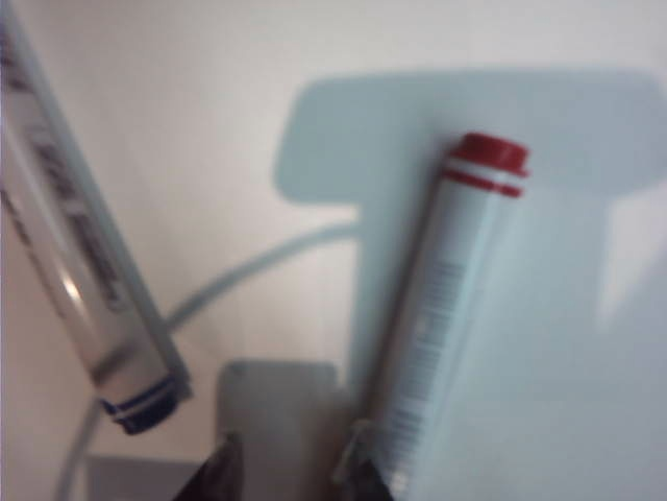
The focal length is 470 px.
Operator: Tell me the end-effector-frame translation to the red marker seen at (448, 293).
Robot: 0.031m right, 0.022m up, 0.018m forward
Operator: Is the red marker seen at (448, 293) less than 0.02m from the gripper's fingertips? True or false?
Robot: false
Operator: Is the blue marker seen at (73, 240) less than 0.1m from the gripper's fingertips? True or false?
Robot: true
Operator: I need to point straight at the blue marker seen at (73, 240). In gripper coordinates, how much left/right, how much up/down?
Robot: 0.050m left, 0.028m up
